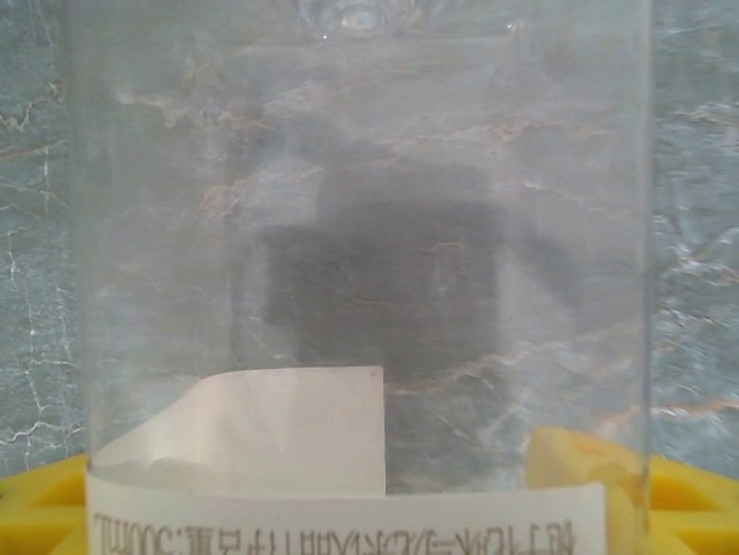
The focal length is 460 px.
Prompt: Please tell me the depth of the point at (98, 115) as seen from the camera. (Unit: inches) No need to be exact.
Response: 5 in

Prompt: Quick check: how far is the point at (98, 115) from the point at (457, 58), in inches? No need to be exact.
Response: 4 in

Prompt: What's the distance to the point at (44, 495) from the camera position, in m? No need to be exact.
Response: 0.06 m

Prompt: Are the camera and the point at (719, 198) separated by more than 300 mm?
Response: No

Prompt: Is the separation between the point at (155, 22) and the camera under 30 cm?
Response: Yes

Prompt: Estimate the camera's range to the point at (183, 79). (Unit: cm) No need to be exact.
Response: 14 cm

